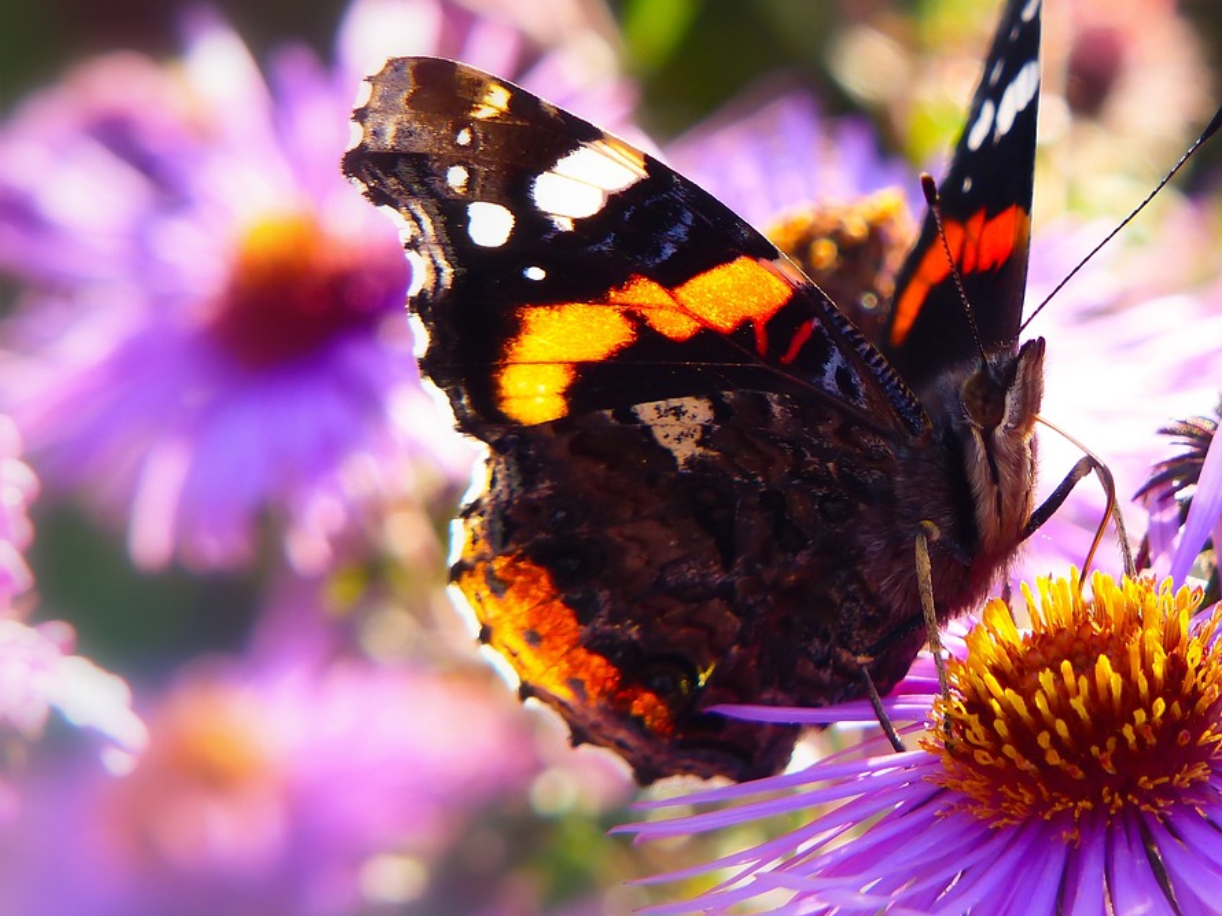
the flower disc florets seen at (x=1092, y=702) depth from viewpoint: 11.9 cm
